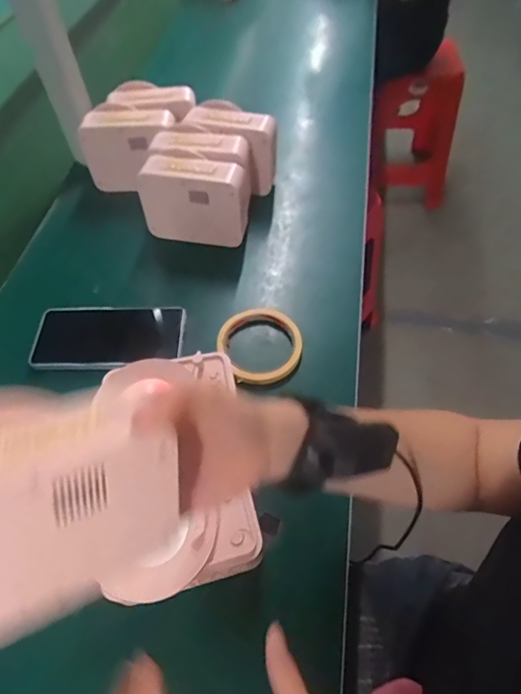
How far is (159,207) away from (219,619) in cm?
45.2

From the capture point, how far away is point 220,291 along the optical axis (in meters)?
0.568

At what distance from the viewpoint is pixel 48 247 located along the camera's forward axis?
585mm

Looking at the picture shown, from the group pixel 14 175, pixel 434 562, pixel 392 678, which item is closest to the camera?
pixel 392 678

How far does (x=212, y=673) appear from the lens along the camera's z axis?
34.9 centimetres

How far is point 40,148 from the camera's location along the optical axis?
26.89 inches

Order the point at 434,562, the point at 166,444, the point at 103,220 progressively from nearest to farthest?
the point at 166,444 → the point at 434,562 → the point at 103,220

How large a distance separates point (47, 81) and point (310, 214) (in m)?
0.384

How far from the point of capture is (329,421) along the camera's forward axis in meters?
0.274

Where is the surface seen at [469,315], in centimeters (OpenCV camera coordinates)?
(75.6, -11.6, 160.4)

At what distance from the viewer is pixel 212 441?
269mm

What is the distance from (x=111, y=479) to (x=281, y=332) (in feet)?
1.042

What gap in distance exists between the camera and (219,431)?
0.267 meters

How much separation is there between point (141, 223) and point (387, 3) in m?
1.468

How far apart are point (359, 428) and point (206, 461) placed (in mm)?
100

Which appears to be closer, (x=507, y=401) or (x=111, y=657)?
(x=111, y=657)

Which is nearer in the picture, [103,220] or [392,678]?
[392,678]

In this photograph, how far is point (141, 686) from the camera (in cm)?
21.9

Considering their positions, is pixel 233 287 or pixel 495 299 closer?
pixel 233 287

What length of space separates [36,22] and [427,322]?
48.24 inches

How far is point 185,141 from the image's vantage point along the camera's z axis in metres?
0.550

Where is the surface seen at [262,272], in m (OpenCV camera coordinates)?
(0.003, -0.095, 0.565)

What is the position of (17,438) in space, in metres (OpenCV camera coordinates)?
(-0.109, 0.041, 0.199)
